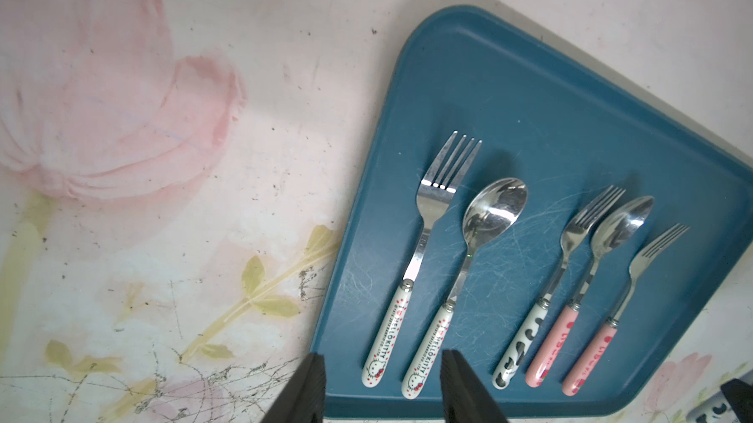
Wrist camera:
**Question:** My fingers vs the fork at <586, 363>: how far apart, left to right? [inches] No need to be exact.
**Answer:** Roughly 8 inches right for the fork at <586, 363>.

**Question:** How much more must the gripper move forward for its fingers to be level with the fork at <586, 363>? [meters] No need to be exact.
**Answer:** 0.12 meters from the fingertips.

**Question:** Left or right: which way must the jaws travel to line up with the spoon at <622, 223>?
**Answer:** Right.

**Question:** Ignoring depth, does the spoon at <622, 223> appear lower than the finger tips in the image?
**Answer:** No.

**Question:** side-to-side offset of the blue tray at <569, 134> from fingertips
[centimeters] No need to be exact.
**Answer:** Just about 12 centimeters right.

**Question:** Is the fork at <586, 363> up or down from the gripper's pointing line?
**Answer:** Shift down.

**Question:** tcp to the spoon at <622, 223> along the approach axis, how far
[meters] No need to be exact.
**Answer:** It's 0.12 meters.

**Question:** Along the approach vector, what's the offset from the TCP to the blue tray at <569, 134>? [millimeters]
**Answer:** About 125 millimeters, forward only.

